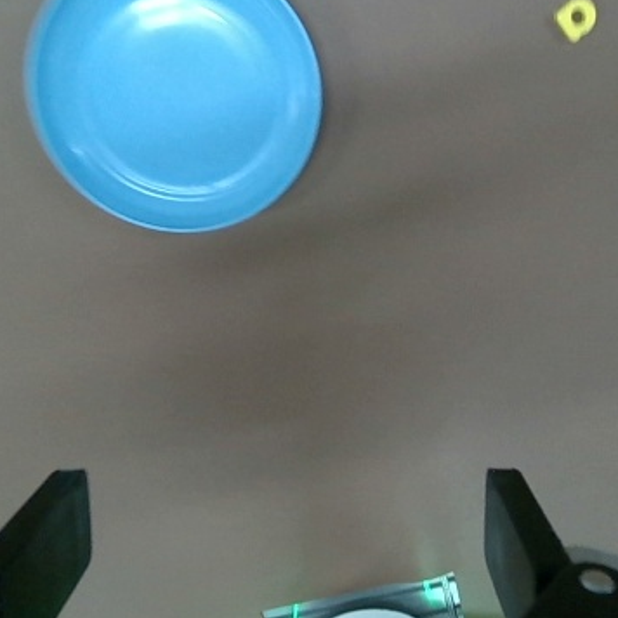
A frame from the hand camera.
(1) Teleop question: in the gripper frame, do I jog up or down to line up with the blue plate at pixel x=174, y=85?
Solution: up
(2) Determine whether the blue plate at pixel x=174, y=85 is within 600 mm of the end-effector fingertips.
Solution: yes
